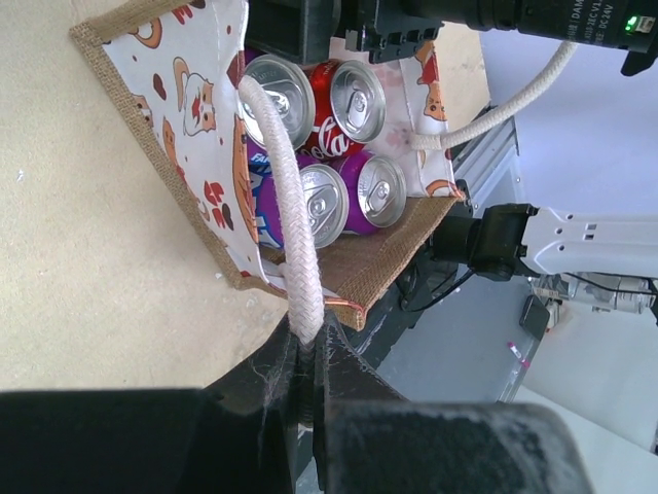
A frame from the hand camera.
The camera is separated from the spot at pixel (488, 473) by 3 centimetres.
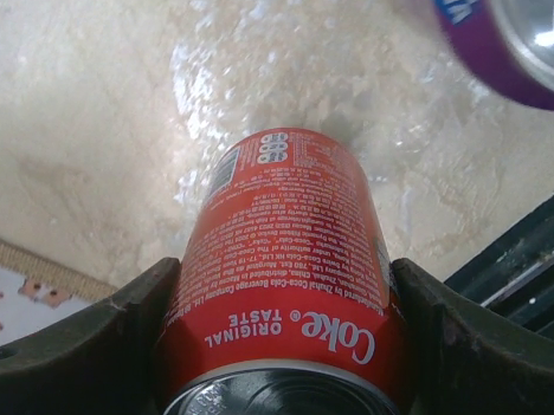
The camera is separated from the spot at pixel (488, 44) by 8 centimetres.
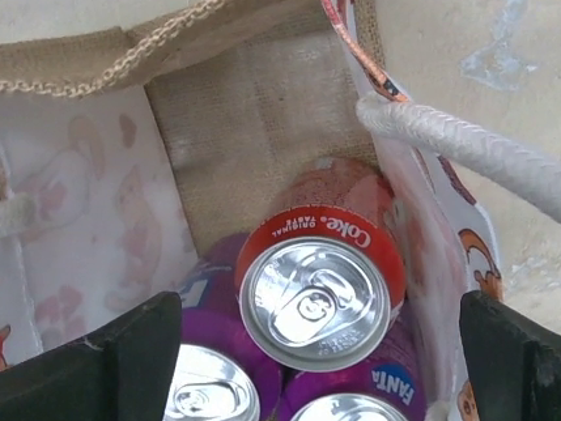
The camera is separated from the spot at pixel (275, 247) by 18 centimetres.
